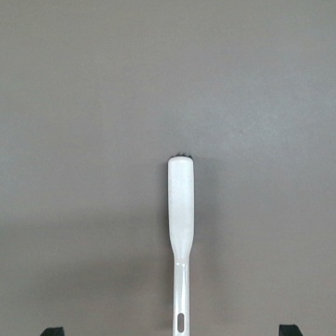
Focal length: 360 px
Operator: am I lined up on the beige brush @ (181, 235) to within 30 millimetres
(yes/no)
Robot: No
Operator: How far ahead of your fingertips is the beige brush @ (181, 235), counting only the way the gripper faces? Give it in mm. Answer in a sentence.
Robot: Ignoring sideways offset, the beige brush @ (181, 235) is ahead of the fingertips along the approach axis by 390 millimetres.
